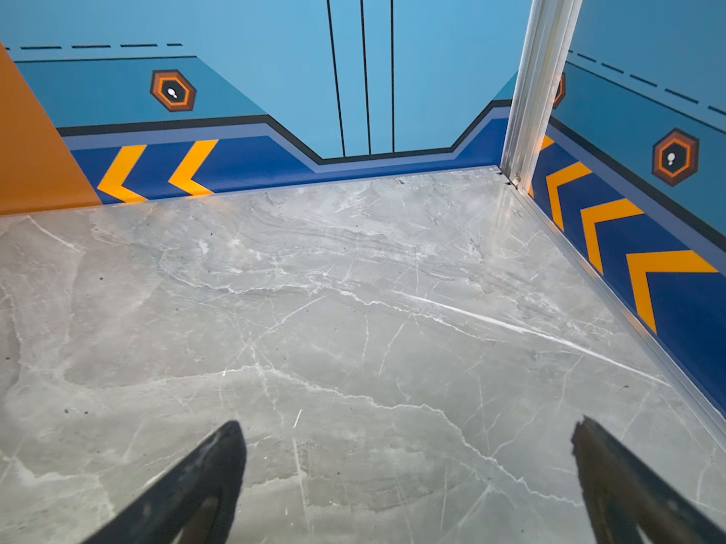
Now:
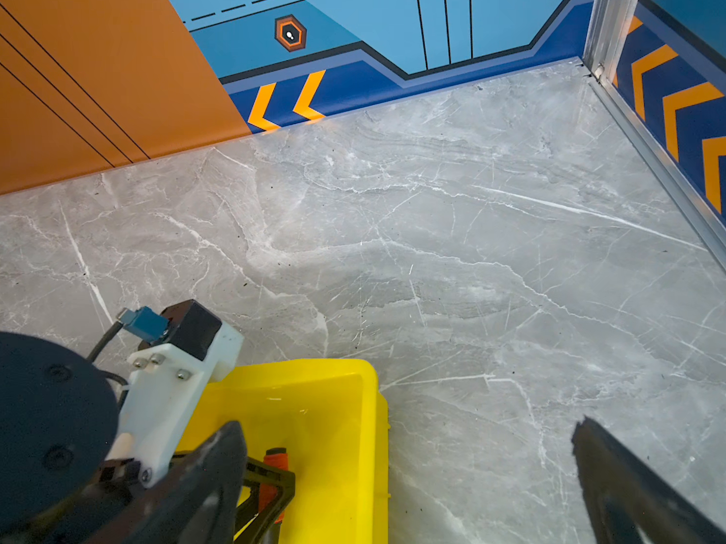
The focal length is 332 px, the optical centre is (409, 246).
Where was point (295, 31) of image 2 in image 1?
[180, 89]
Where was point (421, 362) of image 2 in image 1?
out of view
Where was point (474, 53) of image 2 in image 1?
[395, 148]
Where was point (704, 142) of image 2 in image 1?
[628, 257]
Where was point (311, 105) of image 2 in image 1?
[195, 178]
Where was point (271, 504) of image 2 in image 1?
out of view
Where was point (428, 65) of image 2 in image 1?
[345, 152]
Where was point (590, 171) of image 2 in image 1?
[526, 281]
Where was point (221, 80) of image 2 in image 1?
[60, 131]
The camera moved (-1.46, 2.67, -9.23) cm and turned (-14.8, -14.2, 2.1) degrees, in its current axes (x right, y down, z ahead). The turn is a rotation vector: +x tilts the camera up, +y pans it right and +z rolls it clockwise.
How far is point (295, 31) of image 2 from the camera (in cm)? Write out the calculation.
Same point in image 1: (180, 89)
Lens distortion: small, but non-square pixels can throw off triangulation
Estimated depth ≈ 48.1 cm
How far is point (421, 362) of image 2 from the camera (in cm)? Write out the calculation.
Same point in image 1: out of view, so can't triangulate
Estimated depth ≈ 30.1 cm
